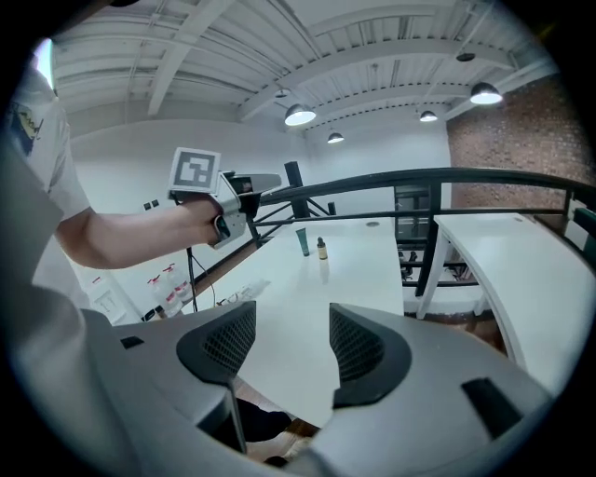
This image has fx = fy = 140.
The estimated depth of the green tube at pixel <304, 242> from the camera is 513mm.
The estimated depth of the small brown dropper bottle at pixel <321, 248> from the camera is 466mm.
The estimated depth of the spot at <203, 225> from the camera is 200mm.
The estimated depth of the spot at <273, 346> from the camera is 239mm.
The estimated depth of the spot at <382, 174> from the camera is 637mm.
The estimated depth of the spot at <381, 115> from the camera is 3681mm.
Between the spot at <292, 219> and the spot at <288, 282>, the more distant from the lens is the spot at <292, 219>.
In this image, the depth of the spot at <294, 151> is roughly 4473mm.
